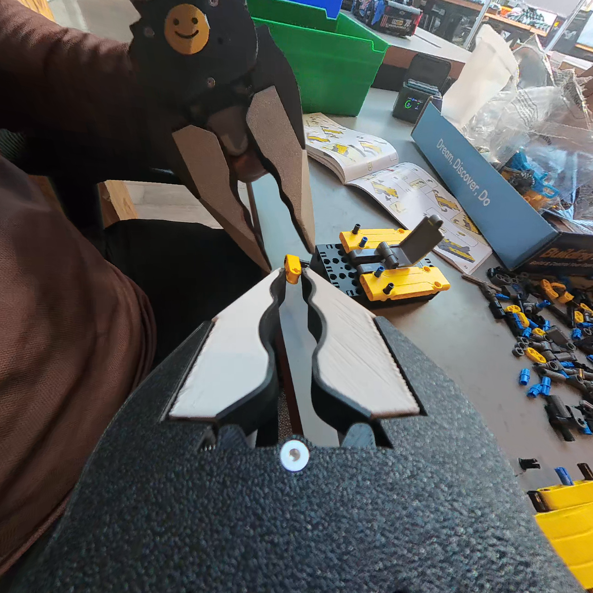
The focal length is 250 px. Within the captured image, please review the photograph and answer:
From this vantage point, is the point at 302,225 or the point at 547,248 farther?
the point at 547,248

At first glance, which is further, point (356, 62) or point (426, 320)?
point (356, 62)

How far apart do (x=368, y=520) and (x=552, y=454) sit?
0.22 metres

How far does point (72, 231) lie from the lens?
8.17 inches

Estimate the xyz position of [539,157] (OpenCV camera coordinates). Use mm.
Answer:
(282, -162, 289)

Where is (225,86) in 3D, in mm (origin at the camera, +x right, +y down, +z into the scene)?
(-42, -125, 147)

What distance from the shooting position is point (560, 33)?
2.28 meters

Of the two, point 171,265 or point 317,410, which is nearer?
point 317,410

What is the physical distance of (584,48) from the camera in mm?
2826

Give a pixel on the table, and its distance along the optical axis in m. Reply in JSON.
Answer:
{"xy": [449, 337], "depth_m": 0.213}

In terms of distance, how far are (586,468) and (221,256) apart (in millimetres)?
378

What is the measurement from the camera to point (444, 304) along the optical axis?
0.23 m

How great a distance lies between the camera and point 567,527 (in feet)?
0.40

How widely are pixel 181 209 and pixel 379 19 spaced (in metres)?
1.02

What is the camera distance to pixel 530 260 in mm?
259

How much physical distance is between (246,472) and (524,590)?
46 mm

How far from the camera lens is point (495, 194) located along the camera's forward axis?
292mm

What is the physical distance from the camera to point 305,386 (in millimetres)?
167
